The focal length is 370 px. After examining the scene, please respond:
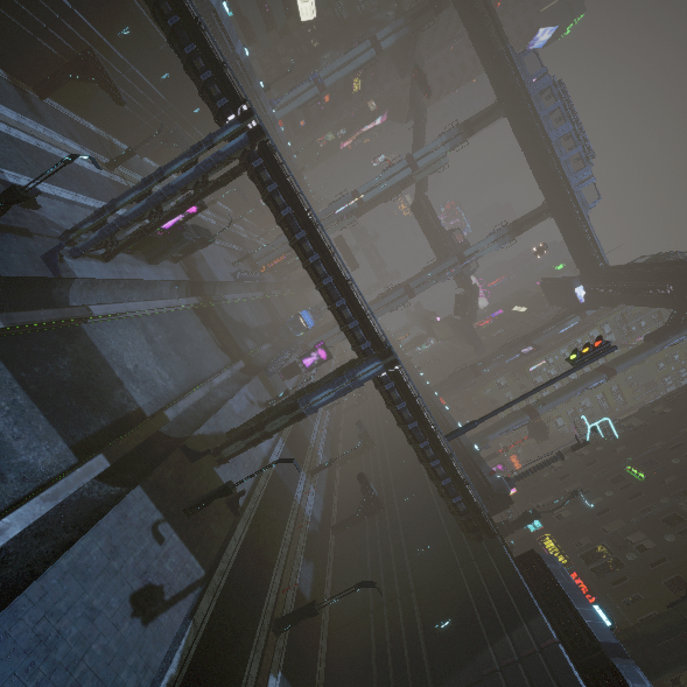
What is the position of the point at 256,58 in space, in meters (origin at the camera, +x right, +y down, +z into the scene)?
(-14.26, -46.52, 63.19)

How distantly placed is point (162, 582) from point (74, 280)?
15.1 metres

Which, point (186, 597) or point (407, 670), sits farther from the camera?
point (407, 670)

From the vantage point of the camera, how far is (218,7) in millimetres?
29209

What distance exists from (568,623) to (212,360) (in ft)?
91.3

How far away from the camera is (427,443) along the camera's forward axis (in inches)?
825

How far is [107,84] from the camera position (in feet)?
85.3

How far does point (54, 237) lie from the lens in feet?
64.9

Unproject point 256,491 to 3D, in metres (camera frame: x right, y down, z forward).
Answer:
(-5.58, 9.52, 23.77)

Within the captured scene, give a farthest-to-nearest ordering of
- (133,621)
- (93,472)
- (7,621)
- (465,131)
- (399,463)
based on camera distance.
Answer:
(465,131) → (399,463) → (93,472) → (133,621) → (7,621)

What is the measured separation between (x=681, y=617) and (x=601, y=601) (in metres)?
10.7

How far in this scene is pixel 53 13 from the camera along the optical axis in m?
22.7

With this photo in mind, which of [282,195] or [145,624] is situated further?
[282,195]

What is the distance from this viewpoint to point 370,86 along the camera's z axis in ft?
249

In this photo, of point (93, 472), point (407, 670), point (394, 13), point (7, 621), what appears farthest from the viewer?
point (394, 13)

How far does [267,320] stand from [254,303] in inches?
118

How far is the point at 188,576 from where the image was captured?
1544 centimetres

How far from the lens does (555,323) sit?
55477 mm

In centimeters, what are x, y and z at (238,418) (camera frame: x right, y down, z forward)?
(-756, 545, 2707)

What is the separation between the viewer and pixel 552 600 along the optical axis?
17.2 meters

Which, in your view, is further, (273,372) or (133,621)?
(273,372)

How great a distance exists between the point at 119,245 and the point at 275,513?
62.8 feet

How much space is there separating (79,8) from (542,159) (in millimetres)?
48665
